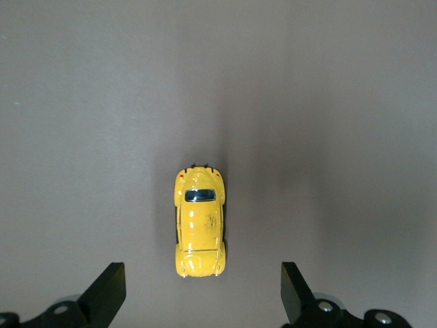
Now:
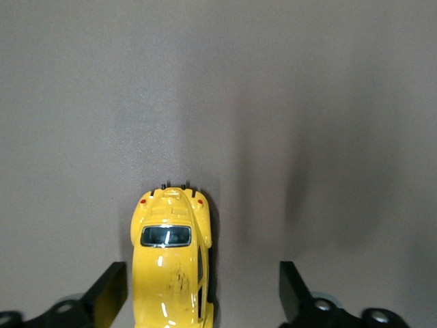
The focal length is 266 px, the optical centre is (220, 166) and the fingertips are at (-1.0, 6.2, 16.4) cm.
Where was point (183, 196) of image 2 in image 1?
[206, 172]
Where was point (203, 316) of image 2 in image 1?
[221, 246]
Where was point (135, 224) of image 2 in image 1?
[179, 188]
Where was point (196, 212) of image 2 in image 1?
[216, 181]
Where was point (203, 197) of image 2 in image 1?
[219, 172]
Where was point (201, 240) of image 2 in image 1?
[219, 199]
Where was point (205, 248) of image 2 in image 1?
[221, 204]
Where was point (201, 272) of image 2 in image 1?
[221, 216]
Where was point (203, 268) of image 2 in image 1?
[221, 215]
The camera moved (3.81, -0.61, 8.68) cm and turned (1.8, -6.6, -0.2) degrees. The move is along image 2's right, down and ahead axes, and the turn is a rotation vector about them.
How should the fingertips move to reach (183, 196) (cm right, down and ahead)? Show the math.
In image 1: (206, 172)
Lens distortion: small
With the camera's turn undone = (206, 172) rotated by (-1.8, 6.6, 0.2) degrees = (237, 180)
Shift in x = 237 − 183 = 54 px
Pixels from centre = 237 − 220 = 17 px
Depth = (focal length × move right − pixels from centre × move ahead) ÷ shift = (266 × 3.81 − 17 × 8.68) ÷ 54 = (1013.46 − 147.56) ÷ 54 = 865.9 ÷ 54 = 16.0 cm
Right of the camera = (x − centre x) × depth ÷ focal length = (183 − 220) × 16.0 ÷ 266 = -2.2 cm
Down from the camera = (y − centre y) × depth ÷ focal length = (196 − 166) × 16.0 ÷ 266 = 1.8 cm
Offset = (right, down, depth) − fingertips = (-2.2, 1.8, 16.0) − (-1.0, 6.2, 16.4) = (-1.2, -4.4, -0.4) cm
If I closed now, would that point be between the fingertips? no
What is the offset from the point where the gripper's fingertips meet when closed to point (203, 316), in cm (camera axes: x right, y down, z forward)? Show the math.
In image 1: (221, 246)
Lens distortion: small
With the camera's turn undone = (221, 246) rotated by (-1.8, 6.6, 0.2) degrees = (252, 256)
Shift in y = 256 − 316 = -60 px
Pixels from centre = 256 − 166 = 90 px
Depth = (focal length × move down − pixels from centre × move ahead) ÷ shift = (266 × (-0.61) − 90 × 8.68) ÷ (-60) = (-162.26 − 781.2) ÷ (-60) = -943.46 ÷ (-60) = 15.7 cm
Right of the camera = (x − centre x) × depth ÷ focal length = (203 − 220) × 15.7 ÷ 266 = -1.0 cm
Down from the camera = (y − centre y) × depth ÷ focal length = (316 − 166) × 15.7 ÷ 266 = 8.9 cm
Offset = (right, down, depth) − fingertips = (-1.0, 8.9, 15.7) − (-1.0, 6.2, 16.4) = (0.0, 2.7, -0.7) cm
If I closed now, would that point be between the fingertips? no
